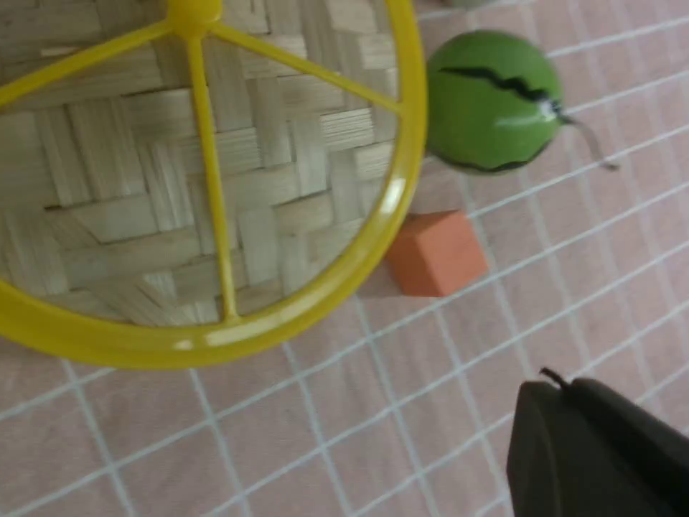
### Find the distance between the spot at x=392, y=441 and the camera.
36.5 cm

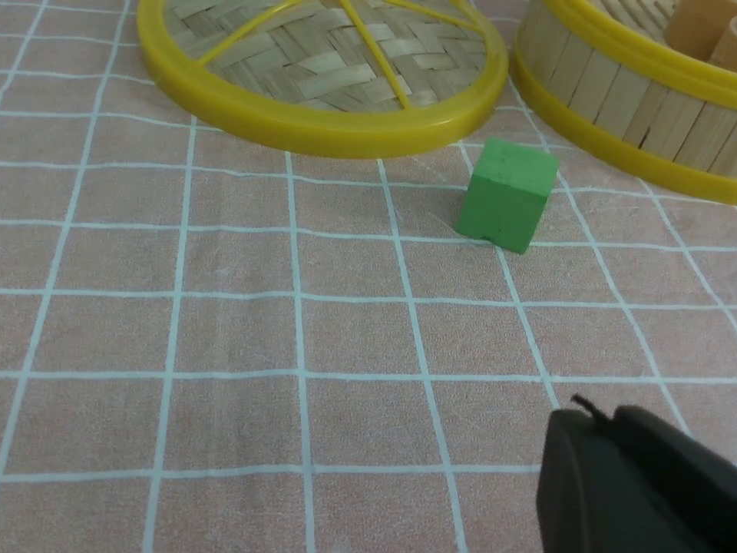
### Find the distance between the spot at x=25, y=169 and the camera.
31.2 cm

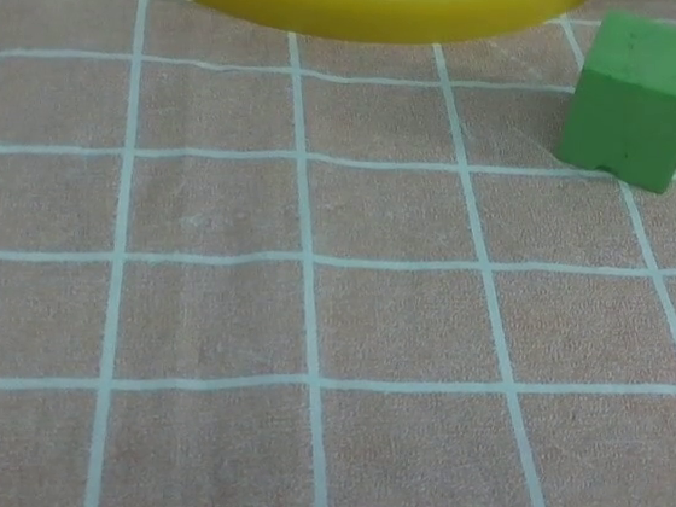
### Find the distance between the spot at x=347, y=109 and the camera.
33.5 cm

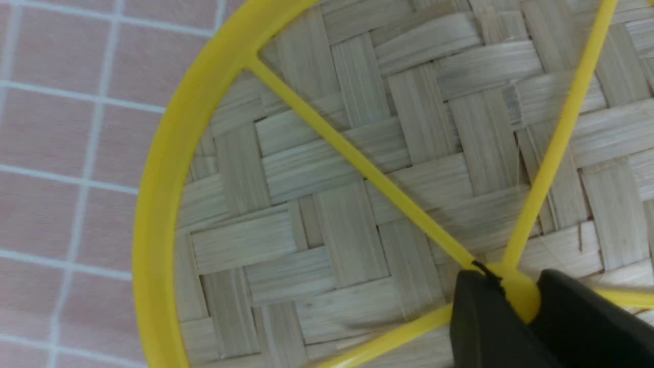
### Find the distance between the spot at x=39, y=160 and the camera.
23.7 cm

